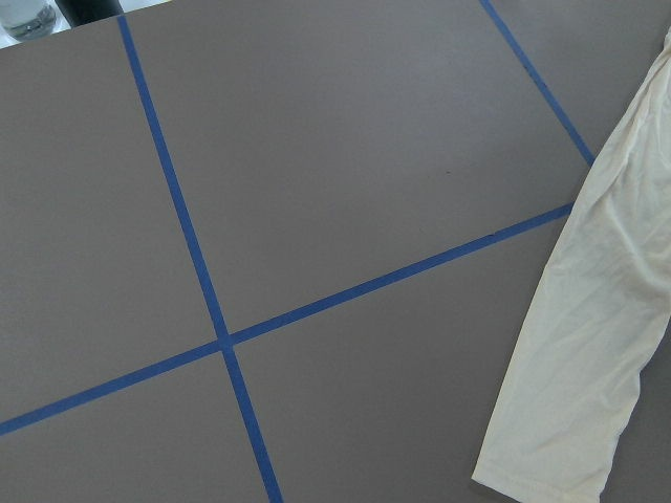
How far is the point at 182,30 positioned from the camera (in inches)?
21.50

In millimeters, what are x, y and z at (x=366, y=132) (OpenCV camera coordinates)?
(31, -126, 503)

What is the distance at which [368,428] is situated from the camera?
40.2 cm

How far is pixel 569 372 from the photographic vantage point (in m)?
0.42

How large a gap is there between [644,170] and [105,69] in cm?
57.1

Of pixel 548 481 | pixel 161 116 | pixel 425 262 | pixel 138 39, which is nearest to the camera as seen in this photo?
pixel 548 481

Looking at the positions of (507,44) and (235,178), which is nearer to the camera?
(235,178)

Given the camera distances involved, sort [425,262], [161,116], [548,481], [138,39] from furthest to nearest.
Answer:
[138,39] → [161,116] → [425,262] → [548,481]

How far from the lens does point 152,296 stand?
439 millimetres

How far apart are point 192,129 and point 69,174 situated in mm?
127

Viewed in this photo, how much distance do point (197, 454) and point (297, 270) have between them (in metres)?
0.17

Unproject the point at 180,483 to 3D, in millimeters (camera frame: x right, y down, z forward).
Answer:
(-123, 181, 385)

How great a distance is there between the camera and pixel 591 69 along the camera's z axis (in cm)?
53.7

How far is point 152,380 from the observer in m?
0.41

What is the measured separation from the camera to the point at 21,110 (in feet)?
1.66

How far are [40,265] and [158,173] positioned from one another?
5.39 inches

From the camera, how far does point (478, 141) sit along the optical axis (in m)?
0.50

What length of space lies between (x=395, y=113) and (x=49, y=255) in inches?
14.36

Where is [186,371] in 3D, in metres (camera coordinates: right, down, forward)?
(-0.128, 0.100, 0.416)

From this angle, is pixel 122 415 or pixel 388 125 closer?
pixel 122 415

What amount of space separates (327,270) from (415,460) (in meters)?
0.18

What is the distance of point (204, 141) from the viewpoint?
49.6 centimetres

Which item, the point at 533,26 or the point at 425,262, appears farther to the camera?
the point at 533,26
